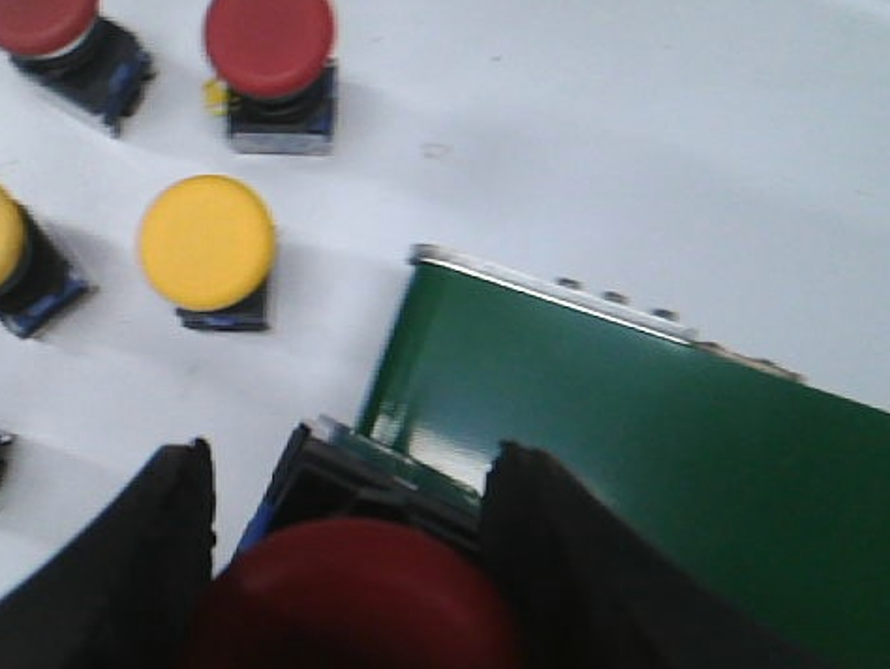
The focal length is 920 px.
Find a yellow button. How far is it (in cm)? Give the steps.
Position in the image: (205, 232)
Endpoints: (142, 264), (270, 222)
Span in pixels = sqrt((270 - 142)**2 + (264 - 222)**2) = 135 px
Real span ~ 3.7 cm
Depth = focal length * real span / span in pixels = 920 * 3.7 / 135 = 25.2 cm
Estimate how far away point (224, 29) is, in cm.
26.1
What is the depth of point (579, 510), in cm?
10.5
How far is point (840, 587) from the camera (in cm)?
24.6
